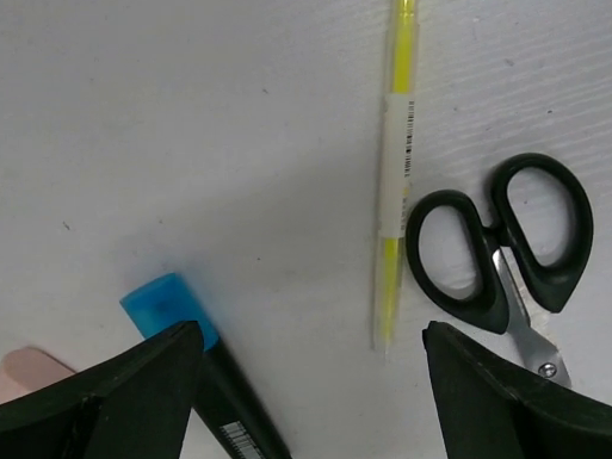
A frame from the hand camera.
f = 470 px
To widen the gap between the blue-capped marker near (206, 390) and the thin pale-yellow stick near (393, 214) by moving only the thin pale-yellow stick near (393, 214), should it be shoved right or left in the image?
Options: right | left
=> right
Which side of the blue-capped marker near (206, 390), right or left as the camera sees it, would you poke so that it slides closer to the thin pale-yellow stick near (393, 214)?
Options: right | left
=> left
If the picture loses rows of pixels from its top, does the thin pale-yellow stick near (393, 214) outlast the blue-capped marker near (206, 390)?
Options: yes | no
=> no
